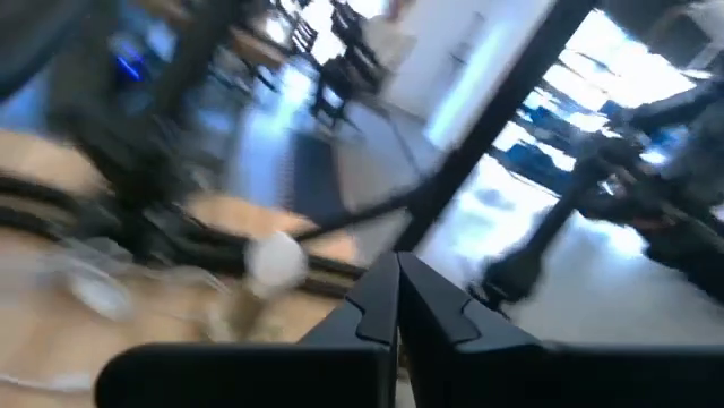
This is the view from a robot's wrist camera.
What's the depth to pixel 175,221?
48 centimeters
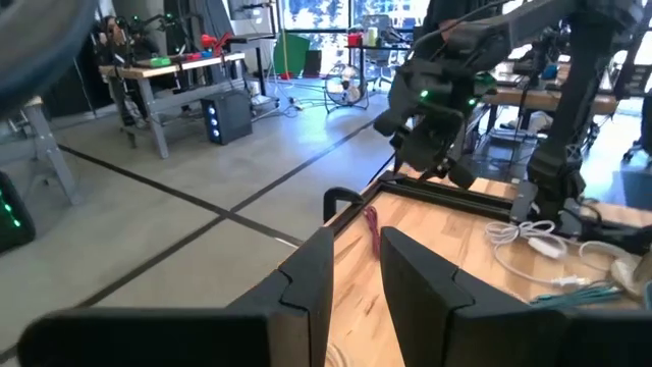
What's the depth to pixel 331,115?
440 centimeters
